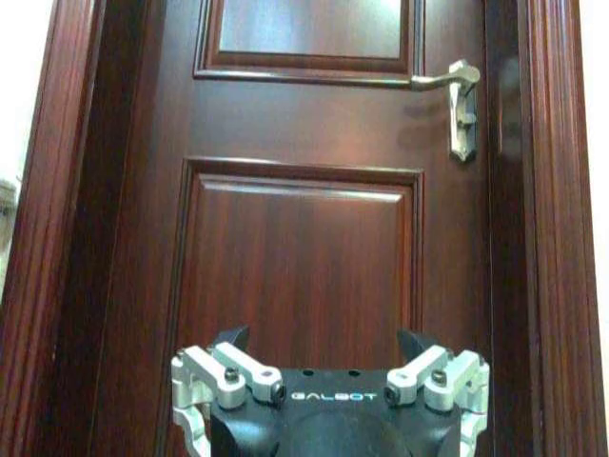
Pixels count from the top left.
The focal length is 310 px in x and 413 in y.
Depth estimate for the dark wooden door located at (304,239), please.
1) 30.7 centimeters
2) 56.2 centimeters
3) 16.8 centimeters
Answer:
2) 56.2 centimeters
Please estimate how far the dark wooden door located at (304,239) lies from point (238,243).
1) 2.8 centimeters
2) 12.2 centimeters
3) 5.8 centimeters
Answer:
2) 12.2 centimeters
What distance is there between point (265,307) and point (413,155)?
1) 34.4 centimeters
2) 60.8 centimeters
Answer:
1) 34.4 centimeters
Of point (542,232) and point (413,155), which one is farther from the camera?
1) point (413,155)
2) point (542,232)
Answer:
1) point (413,155)
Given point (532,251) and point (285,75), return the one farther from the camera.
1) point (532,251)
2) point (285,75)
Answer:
2) point (285,75)
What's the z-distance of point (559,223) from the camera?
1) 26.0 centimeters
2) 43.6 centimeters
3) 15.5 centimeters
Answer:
2) 43.6 centimeters
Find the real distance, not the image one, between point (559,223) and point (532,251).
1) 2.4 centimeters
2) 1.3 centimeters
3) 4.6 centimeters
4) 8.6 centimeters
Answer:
3) 4.6 centimeters
